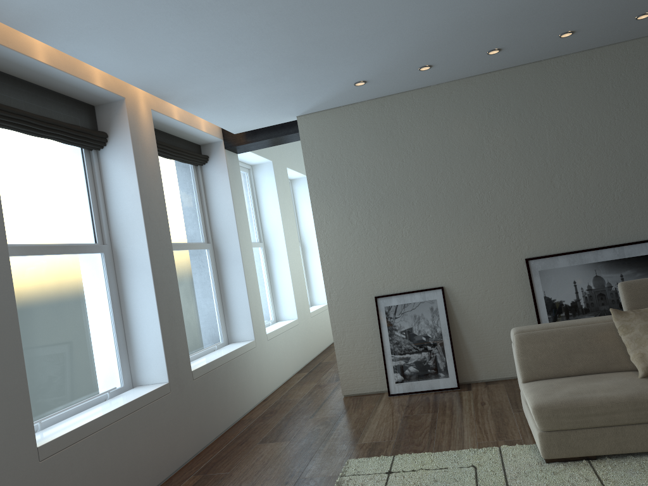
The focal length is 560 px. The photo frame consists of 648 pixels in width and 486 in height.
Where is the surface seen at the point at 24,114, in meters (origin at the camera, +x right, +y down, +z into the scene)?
(-1.97, -0.85, 3.71)

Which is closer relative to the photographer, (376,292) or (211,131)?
(376,292)

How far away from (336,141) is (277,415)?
2849mm

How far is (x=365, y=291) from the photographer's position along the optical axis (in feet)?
19.1

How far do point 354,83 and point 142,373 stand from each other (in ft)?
10.3

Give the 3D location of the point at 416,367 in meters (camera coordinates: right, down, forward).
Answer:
(0.91, 1.24, 5.55)

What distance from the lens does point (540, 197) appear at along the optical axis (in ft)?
17.7

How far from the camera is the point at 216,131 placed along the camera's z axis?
20.7ft

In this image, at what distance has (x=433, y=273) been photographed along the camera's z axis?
5.65 m

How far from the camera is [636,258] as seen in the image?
17.0ft

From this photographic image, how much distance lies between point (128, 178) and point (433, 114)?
300 centimetres

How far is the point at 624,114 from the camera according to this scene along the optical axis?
5234 mm

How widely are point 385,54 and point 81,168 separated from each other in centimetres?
259

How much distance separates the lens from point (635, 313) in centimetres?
373

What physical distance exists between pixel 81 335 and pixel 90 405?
0.50 m

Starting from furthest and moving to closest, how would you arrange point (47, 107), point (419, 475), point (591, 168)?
1. point (591, 168)
2. point (47, 107)
3. point (419, 475)

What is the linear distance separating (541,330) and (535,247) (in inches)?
63.7

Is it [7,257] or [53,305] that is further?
[53,305]

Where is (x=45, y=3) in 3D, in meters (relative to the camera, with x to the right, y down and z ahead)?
(-1.46, -1.26, 2.94)

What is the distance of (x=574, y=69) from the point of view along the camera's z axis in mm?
5334

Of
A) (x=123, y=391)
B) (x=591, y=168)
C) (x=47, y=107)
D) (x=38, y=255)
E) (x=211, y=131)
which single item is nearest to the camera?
(x=38, y=255)

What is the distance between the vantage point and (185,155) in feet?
19.6
